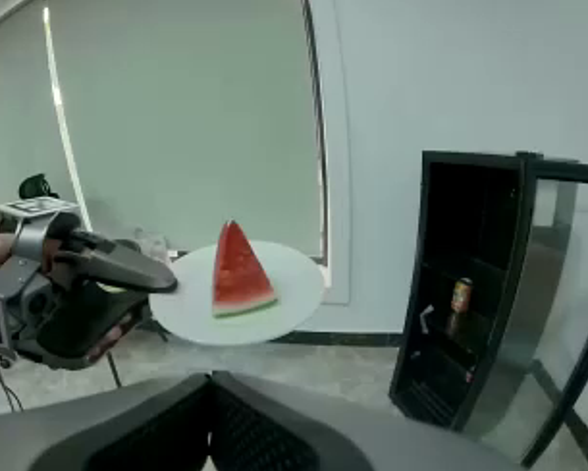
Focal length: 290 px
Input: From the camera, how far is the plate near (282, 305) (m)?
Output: 0.22
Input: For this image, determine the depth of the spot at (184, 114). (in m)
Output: 1.50
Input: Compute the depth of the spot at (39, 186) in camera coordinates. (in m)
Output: 1.43
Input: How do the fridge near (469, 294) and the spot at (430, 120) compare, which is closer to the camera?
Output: fridge near (469, 294)
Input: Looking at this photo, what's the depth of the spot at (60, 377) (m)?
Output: 1.27
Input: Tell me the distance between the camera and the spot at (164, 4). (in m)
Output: 1.30
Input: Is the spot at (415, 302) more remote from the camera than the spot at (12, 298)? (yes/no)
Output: Yes.
